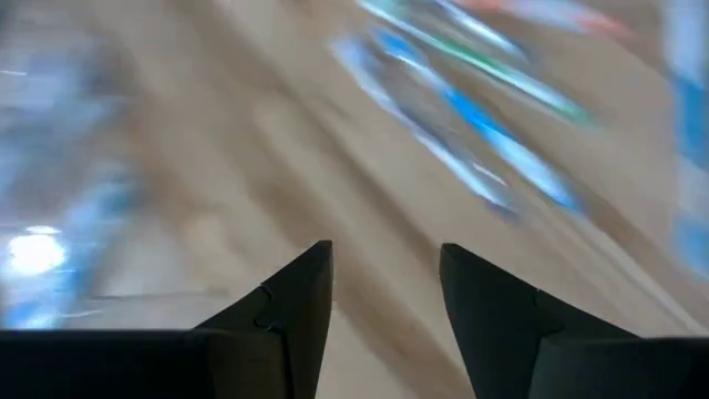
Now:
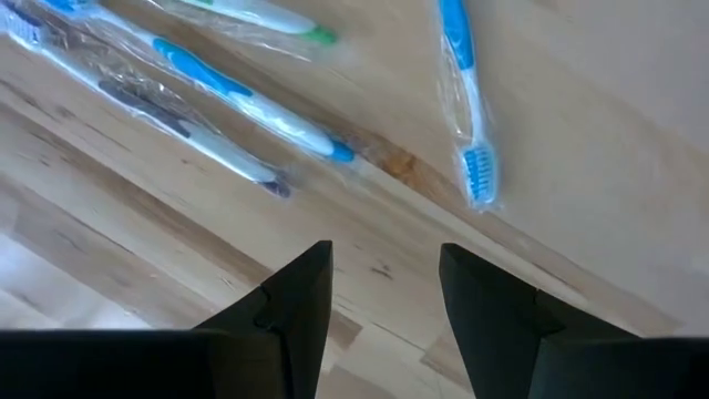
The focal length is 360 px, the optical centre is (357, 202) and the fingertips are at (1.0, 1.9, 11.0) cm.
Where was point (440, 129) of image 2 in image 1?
[666, 210]
